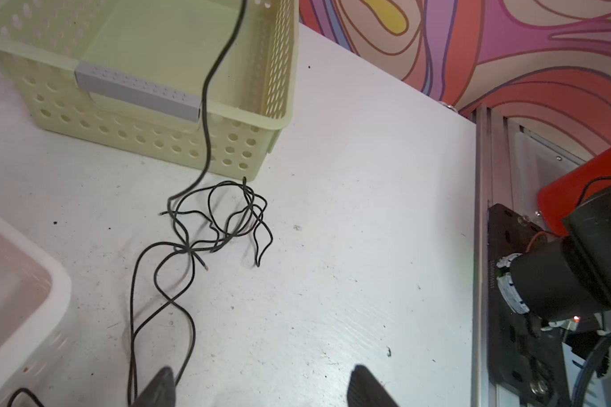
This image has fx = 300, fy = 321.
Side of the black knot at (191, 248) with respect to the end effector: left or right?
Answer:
From what I can see, left.
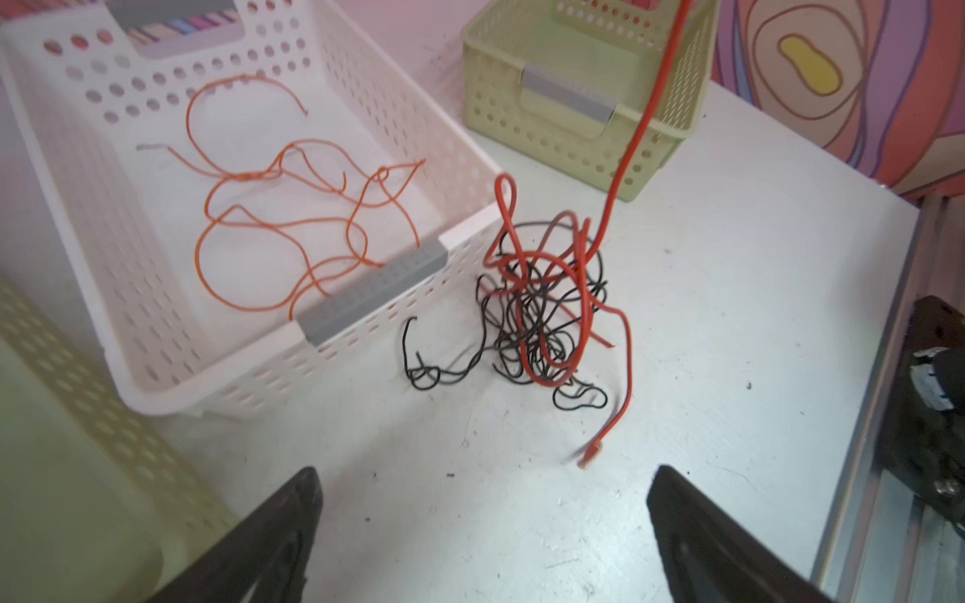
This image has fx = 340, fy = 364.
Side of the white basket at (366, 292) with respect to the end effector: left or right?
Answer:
From what I can see, left.
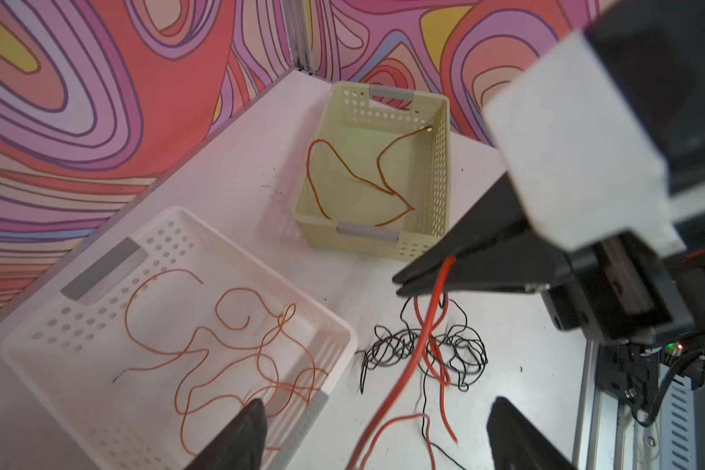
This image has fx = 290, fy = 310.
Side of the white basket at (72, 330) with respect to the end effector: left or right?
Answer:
From what I can see, left.
